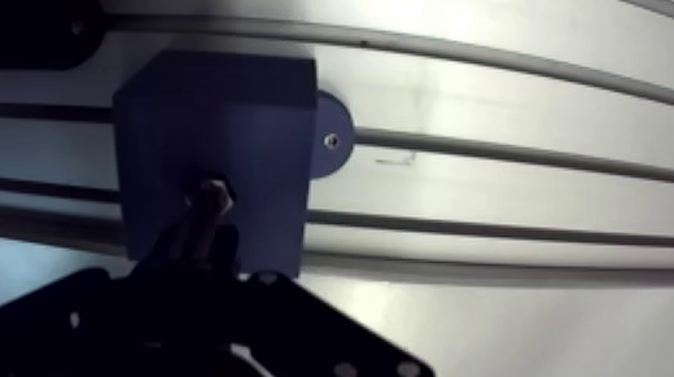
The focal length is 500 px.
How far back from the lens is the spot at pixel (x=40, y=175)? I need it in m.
I'd say 0.250 meters.
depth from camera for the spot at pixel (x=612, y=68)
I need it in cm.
That's 23.3 centimeters.
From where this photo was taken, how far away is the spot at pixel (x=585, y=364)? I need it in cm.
Looks like 33.5 centimeters.
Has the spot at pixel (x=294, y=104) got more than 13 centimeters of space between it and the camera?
yes
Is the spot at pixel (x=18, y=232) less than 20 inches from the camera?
yes
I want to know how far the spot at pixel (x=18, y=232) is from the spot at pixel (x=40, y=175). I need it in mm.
The distance is about 45 millimeters.
